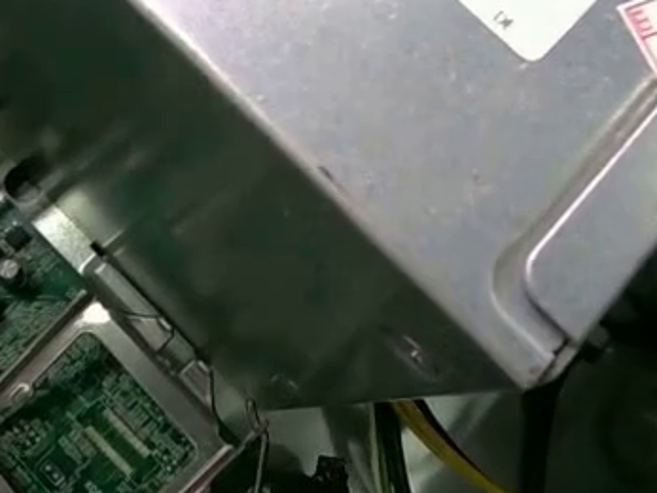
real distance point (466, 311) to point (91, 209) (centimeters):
12
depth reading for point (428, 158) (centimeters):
6
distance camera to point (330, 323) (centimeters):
8
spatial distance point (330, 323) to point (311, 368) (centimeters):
3
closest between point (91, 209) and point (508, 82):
point (508, 82)
